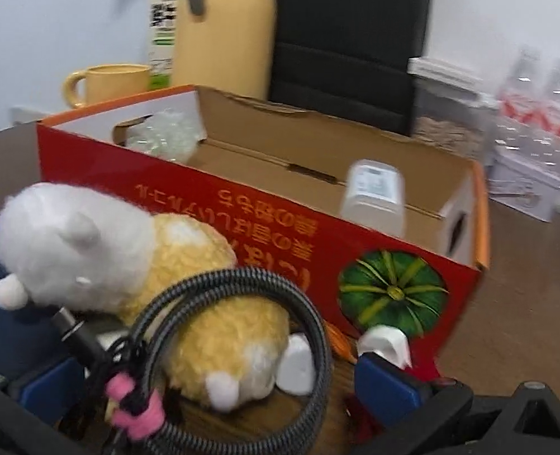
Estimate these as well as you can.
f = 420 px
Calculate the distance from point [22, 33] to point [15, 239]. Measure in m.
About 1.288 m, straight-line.

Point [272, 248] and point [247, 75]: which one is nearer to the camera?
That's point [272, 248].

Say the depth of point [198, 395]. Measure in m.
Point [198, 395] sits about 0.148 m away.

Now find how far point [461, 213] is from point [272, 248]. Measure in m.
The distance is about 0.169 m.

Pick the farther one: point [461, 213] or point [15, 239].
Point [461, 213] lies farther out.

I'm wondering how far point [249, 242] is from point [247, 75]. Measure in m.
0.361 m or so.

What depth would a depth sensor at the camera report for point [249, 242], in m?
The depth is 0.238 m.

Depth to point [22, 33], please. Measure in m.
Somewhere near 1.021 m.

